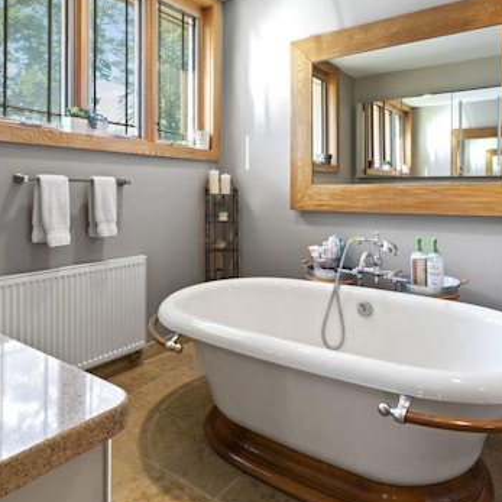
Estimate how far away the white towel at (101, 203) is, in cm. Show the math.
Endpoints: (103, 176), (103, 238)
Actual size: about 34.6 cm
Apparent size = 238 - 176 = 62 px
Focal length: about 410 px
Depth = focal length * actual size / apparent size = 410 * 34.6 / 62 = 228.8 cm
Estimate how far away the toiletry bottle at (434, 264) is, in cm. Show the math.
Endpoints: (435, 237), (435, 291)
Actual size: about 27.3 cm
Apparent size = 291 - 237 = 54 px
Depth = focal length * actual size / apparent size = 410 * 27.3 / 54 = 207.3 cm
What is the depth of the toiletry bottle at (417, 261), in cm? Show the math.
Endpoints: (418, 237), (418, 286)
Actual size: about 25.7 cm
Apparent size = 286 - 237 = 49 px
Depth = focal length * actual size / apparent size = 410 * 25.7 / 49 = 215.0 cm
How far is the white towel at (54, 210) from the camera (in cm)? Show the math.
Endpoints: (51, 174), (51, 247)
Actual size: about 36.8 cm
Apparent size = 247 - 174 = 73 px
Depth = focal length * actual size / apparent size = 410 * 36.8 / 73 = 206.7 cm
